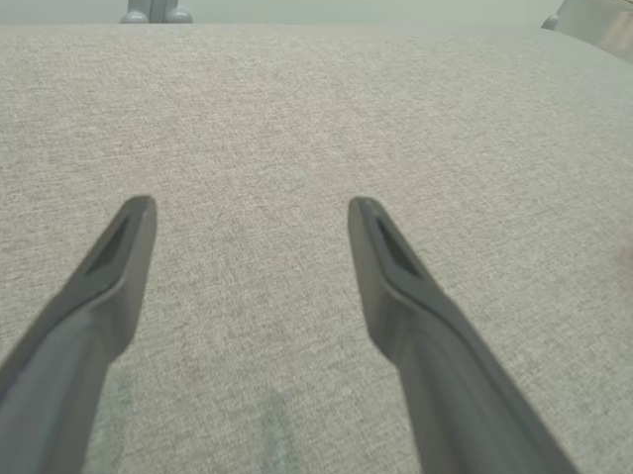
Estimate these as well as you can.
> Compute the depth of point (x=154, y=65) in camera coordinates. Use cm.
26.4
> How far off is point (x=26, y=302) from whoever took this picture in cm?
14.1
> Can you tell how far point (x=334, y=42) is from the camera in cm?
36.8
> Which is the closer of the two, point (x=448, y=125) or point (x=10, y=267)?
point (x=10, y=267)
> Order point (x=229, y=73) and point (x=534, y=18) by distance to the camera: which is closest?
point (x=229, y=73)
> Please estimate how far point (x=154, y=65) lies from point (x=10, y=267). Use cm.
16.2
